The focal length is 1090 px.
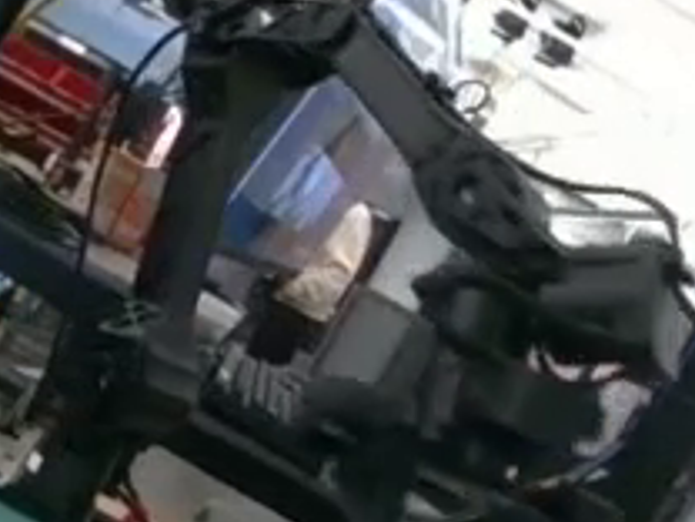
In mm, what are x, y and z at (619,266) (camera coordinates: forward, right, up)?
(602, 142, -4)

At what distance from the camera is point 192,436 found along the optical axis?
3.561 ft

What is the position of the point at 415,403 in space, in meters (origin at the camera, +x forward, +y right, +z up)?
(0.584, 0.035, -0.077)

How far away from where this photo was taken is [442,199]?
64.2 cm

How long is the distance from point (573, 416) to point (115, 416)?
321 mm

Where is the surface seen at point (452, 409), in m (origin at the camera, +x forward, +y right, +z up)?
(0.586, 0.054, -0.080)

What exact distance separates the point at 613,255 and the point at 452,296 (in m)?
0.087

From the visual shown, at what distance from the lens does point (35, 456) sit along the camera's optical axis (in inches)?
30.27

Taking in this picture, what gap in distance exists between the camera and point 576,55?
16.161 feet

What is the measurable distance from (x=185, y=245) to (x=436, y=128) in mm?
208

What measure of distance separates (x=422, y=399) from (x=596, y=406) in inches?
3.81

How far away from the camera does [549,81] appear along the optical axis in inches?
195.19

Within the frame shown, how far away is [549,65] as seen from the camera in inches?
194.13

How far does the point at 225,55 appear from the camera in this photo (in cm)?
78.1

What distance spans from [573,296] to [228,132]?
296mm

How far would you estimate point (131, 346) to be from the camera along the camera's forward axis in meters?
0.746

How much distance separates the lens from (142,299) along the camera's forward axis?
0.767 m
